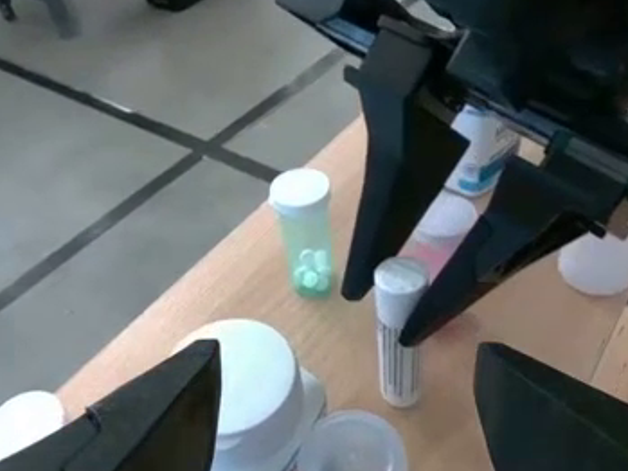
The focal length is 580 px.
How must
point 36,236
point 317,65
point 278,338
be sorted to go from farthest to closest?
point 317,65
point 36,236
point 278,338

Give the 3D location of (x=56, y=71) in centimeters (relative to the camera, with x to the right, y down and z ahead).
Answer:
(-122.4, -78.1, 279.0)

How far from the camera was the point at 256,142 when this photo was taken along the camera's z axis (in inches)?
85.12

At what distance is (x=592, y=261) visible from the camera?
10.31 inches

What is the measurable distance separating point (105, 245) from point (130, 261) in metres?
0.132

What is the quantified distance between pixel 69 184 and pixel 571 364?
2117mm

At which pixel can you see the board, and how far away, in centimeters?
(339, 351), 26.3 centimeters

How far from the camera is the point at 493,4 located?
0.519ft

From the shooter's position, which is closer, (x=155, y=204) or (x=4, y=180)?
(x=155, y=204)

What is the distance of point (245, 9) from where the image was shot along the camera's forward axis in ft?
10.064

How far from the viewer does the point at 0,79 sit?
2.790 m

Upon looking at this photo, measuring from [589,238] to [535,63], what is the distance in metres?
0.110

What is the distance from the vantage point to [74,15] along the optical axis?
3217mm

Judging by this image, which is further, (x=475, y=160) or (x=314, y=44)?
(x=314, y=44)

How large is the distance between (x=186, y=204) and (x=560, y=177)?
1.837 meters

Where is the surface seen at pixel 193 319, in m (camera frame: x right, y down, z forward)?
(-0.060, 0.042, 0.288)

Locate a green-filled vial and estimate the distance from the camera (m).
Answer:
(305,227), 0.263 m

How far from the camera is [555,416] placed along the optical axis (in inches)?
3.07

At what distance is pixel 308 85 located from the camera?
2.422 metres
